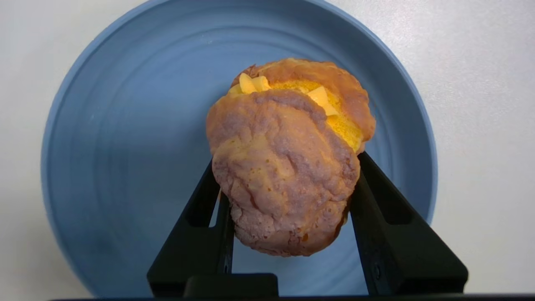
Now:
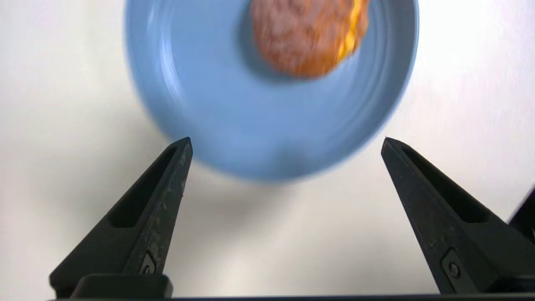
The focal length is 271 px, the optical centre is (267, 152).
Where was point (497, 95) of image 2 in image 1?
[530, 216]
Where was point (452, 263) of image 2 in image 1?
on the gripper
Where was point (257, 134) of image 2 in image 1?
hidden
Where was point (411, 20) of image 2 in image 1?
[423, 154]
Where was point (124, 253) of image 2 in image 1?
on the gripper
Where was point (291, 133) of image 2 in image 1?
[283, 284]
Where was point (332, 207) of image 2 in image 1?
out of view
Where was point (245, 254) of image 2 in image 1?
out of view
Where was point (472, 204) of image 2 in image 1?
on the gripper
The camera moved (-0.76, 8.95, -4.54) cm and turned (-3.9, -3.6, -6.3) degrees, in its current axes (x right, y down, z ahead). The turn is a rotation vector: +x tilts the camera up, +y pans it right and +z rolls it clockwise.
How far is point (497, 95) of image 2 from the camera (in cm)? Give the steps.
Match in image 1: (530, 216)
Lens distortion: small
Without the rotation = (530, 216) rotated by (3.9, 3.6, 6.3) degrees = (552, 231)
Parallax in y = 231 - 95 = 136 px
Pixels from centre = 231 - 152 = 79 px
Depth = (focal length × move down - pixels from centre × move ahead) / parallax = (271 × 8.95 - 79 × (-4.54)) / 136 = (2425.45 - (-358.66)) / 136 = 2784.11 / 136 = 20.5 cm
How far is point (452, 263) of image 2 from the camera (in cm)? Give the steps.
Match in image 1: it moves with the camera, so can't triangulate
Depth ≈ 8.1 cm
